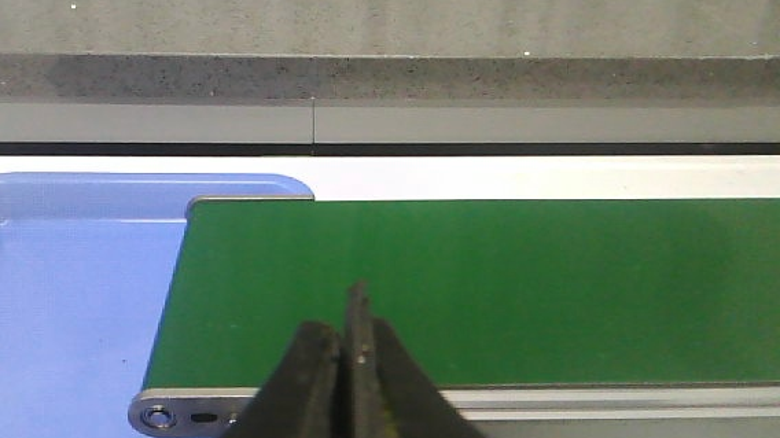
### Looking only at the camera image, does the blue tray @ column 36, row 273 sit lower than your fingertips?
no

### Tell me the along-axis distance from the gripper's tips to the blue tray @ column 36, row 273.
32.0 cm

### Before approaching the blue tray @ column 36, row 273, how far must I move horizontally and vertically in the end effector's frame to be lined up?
left 20.0 cm and down 12.8 cm

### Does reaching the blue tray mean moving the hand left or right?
left

